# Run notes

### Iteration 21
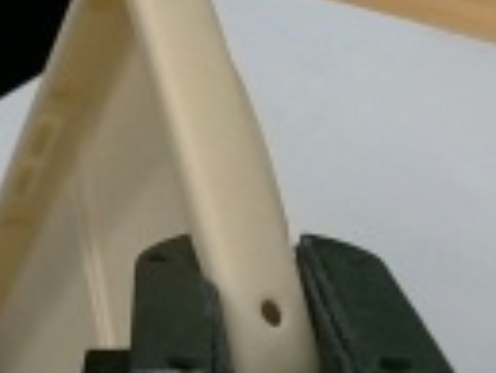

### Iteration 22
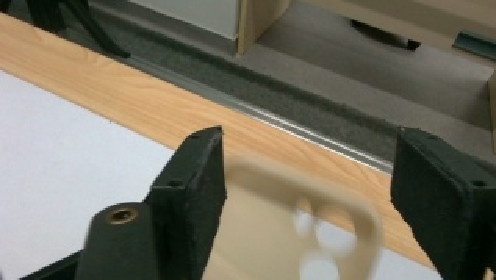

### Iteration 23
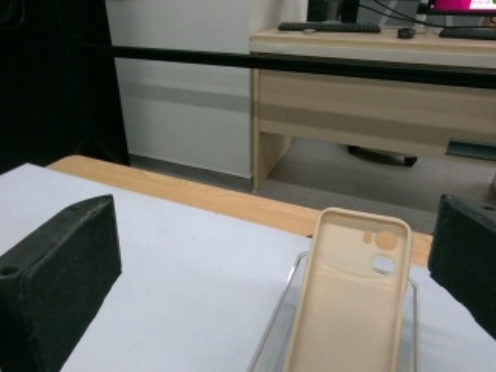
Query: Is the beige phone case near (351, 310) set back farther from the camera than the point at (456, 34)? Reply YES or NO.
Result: NO
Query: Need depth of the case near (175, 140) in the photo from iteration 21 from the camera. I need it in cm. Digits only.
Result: 10.7
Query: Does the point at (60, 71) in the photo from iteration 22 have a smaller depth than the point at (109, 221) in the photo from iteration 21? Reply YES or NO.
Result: NO
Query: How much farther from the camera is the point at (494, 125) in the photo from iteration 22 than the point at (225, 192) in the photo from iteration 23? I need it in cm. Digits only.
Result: 78.7
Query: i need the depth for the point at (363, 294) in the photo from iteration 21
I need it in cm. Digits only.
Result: 9.2
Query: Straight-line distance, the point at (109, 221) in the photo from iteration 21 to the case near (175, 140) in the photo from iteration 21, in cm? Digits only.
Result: 7.0
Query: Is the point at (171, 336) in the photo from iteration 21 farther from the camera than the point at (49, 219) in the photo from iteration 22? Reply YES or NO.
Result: NO
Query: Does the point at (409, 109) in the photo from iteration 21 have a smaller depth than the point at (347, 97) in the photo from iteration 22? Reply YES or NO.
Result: YES
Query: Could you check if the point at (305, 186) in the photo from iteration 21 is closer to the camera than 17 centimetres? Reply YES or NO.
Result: NO
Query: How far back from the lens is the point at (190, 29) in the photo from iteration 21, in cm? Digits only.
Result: 12.5
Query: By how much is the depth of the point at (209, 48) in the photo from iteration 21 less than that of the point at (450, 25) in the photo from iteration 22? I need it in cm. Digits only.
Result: 94.6
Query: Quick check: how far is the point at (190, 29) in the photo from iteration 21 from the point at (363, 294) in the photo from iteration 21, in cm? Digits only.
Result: 5.2
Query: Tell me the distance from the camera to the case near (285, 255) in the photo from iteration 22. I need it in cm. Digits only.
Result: 25.8
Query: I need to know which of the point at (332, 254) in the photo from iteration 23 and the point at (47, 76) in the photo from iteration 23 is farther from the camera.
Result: point at (47, 76) in the photo from iteration 23
